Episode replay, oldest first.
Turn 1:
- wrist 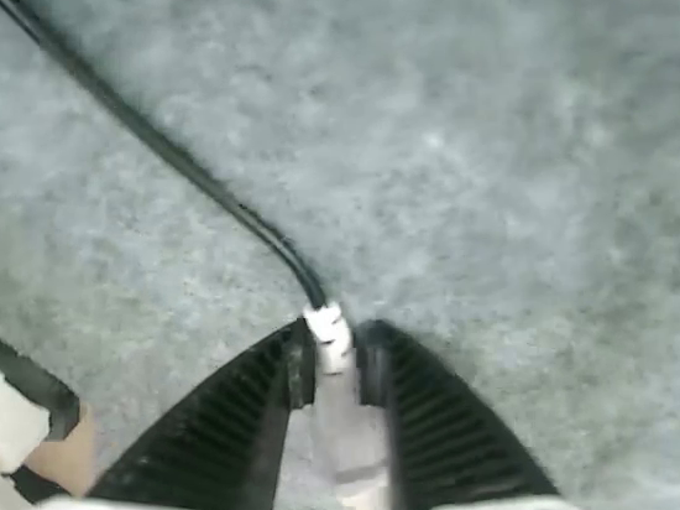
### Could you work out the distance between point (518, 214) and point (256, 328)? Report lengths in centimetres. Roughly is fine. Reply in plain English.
The distance from point (518, 214) to point (256, 328) is 6 cm.

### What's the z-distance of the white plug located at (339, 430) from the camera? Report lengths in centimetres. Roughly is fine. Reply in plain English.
By my estimate, the white plug located at (339, 430) is 12 cm from the camera.

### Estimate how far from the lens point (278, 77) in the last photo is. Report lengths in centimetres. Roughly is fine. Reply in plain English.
In camera coordinates, point (278, 77) in the last photo has a depth of 9 cm.

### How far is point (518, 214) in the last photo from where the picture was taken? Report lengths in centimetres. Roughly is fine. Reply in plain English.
The estimated depth of point (518, 214) in the last photo from the camera is 10 cm.

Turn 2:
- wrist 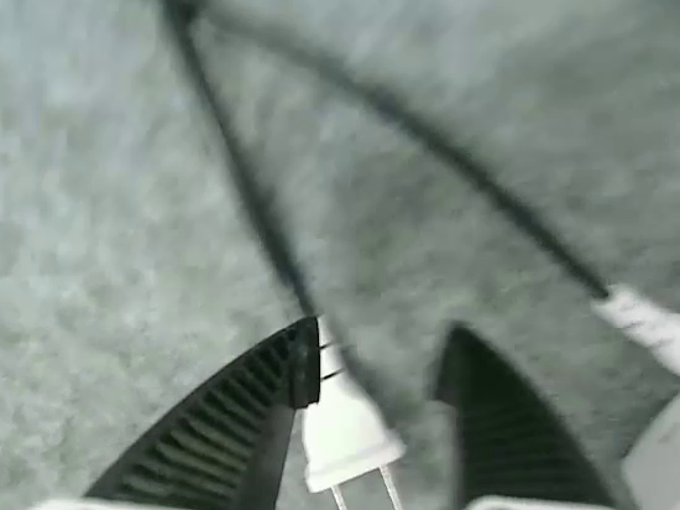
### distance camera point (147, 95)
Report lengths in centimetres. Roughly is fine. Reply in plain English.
Point (147, 95) sits 12 cm from the camera.

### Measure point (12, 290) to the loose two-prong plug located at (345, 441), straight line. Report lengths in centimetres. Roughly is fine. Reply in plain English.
The real-world distance between point (12, 290) and the loose two-prong plug located at (345, 441) is approximately 9 cm.

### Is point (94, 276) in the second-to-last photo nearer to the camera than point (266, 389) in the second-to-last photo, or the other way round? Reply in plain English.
Looking at point (266, 389) in the second-to-last photo and point (94, 276) in the second-to-last photo, what sits nearer the lens is point (266, 389) in the second-to-last photo.

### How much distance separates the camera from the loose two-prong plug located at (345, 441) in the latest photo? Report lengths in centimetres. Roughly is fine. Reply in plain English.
The distance between the lens and the loose two-prong plug located at (345, 441) in the latest photo is 13 cm.

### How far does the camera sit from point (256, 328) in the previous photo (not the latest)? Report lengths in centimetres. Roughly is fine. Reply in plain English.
In camera coordinates, point (256, 328) in the previous photo (not the latest) has a depth of 12 cm.

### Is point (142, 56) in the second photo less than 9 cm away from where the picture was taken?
No.

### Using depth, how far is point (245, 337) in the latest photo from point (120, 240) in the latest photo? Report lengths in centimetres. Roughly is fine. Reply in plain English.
Measured in 3D, the distance from point (245, 337) in the latest photo to point (120, 240) in the latest photo is 4 cm.

